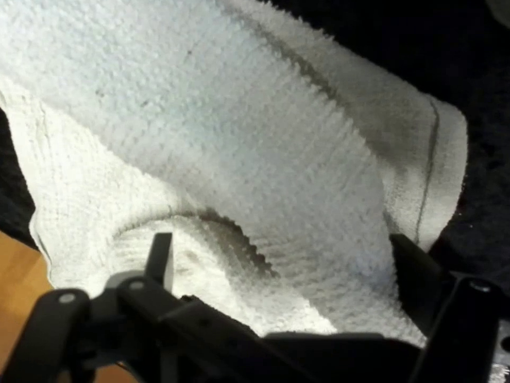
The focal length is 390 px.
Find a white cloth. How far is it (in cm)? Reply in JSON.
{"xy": [208, 122], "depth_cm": 14.0}
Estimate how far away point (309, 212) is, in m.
0.139
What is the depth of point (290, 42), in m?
0.159
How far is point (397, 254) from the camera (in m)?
0.148
